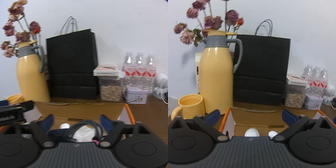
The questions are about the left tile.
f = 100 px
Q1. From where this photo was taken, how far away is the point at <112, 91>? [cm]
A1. 41 cm

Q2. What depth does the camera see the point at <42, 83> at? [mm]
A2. 416 mm

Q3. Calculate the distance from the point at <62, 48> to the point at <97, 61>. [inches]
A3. 7 in

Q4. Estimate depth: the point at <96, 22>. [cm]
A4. 45 cm

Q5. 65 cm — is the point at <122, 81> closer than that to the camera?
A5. Yes

